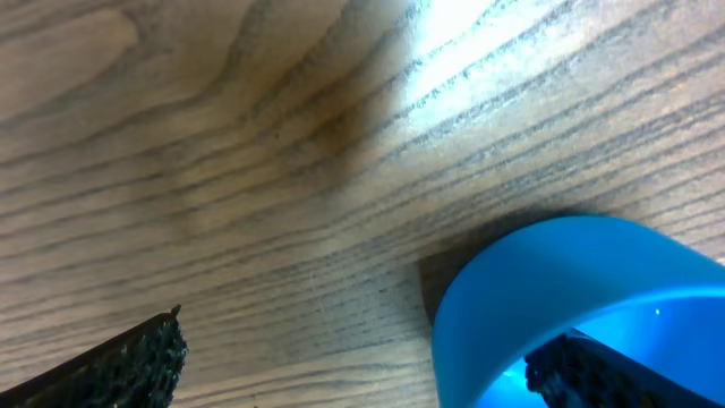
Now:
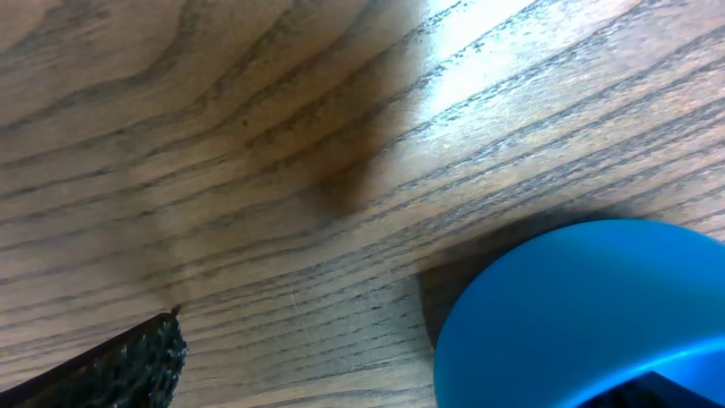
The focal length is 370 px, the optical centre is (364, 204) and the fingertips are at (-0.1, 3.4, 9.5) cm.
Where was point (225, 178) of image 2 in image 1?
[259, 180]
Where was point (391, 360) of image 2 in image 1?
[395, 338]
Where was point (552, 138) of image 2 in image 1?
[528, 148]
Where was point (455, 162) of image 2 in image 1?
[449, 168]
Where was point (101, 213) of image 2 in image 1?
[155, 209]
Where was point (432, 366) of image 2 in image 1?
[430, 343]
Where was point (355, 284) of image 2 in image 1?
[365, 269]
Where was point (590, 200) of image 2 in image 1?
[561, 198]
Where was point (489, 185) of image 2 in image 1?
[477, 186]
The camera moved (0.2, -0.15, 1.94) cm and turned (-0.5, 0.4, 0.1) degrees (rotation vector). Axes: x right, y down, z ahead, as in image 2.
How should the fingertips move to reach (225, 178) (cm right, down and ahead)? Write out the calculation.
Same point in image 1: (259, 180)
Lens distortion: small
Corrected for the turn = (259, 180) rotated by (0.5, -0.4, -0.1) degrees = (256, 177)
Parallax in x = 256 − 225 = 31 px
Pixels from centre = 256 − 364 = -108 px
Depth = (focal length × move right − pixels from centre × move ahead) ÷ parallax = (370 × 0.2 − (-108) × 1.94) ÷ 31 = (74 − (-209.52)) ÷ 31 = 283.52 ÷ 31 = 9.1 cm
Right of the camera = (x − centre x) × depth ÷ focal length = (225 − 364) × 9.1 ÷ 370 = -3.4 cm
Down from the camera = (y − centre y) × depth ÷ focal length = (178 − 204) × 9.1 ÷ 370 = -0.6 cm
Offset = (right, down, depth) − fingertips = (-3.4, -0.6, 9.1) − (-0.1, 3.4, 9.5) = (-3.3, -4.0, -0.4) cm
Between the fingers? no
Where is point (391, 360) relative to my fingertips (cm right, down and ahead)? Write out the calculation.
Same point in image 1: (395, 338)
Lens distortion: small
Corrected for the turn = (395, 338) rotated by (0.5, -0.4, -0.1) degrees = (393, 334)
Parallax in y = 334 − 360 = -26 px
Pixels from centre = 334 − 204 = 130 px
Depth = (focal length × move down − pixels from centre × move ahead) ÷ parallax = (370 × (-0.15) − 130 × 1.94) ÷ (-26) = (-55.5 − 252.2) ÷ (-26) = -307.7 ÷ (-26) = 11.8 cm
Right of the camera = (x − centre x) × depth ÷ focal length = (391 − 364) × 11.8 ÷ 370 = 0.9 cm
Down from the camera = (y − centre y) × depth ÷ focal length = (360 − 204) × 11.8 ÷ 370 = 5.0 cm
Offset = (right, down, depth) − fingertips = (0.9, 5.0, 11.8) − (-0.1, 3.4, 9.5) = (1.0, 1.6, 2.3) cm
Between the fingers? no
